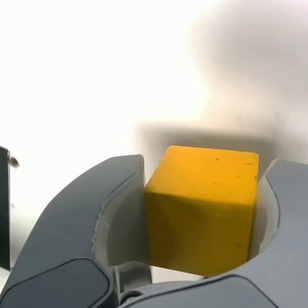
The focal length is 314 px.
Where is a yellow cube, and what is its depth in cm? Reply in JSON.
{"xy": [204, 210], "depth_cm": 10.6}
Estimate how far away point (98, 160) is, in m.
0.214
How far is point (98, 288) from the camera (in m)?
0.068
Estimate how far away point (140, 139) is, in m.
0.196
